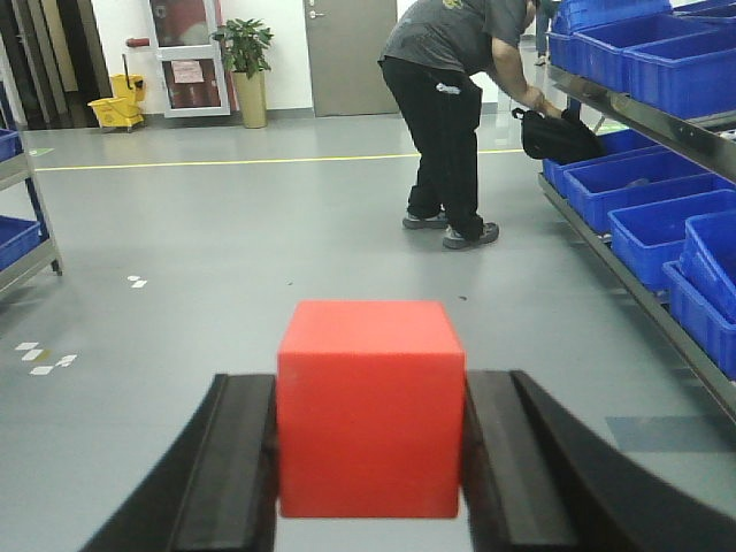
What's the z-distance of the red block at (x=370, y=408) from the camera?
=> About 0.10 meters.
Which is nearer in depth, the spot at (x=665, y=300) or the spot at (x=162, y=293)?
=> The spot at (x=665, y=300).
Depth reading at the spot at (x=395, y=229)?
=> About 2.80 meters.
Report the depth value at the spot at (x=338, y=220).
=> About 2.95 meters.
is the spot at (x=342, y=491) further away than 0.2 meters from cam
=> No.
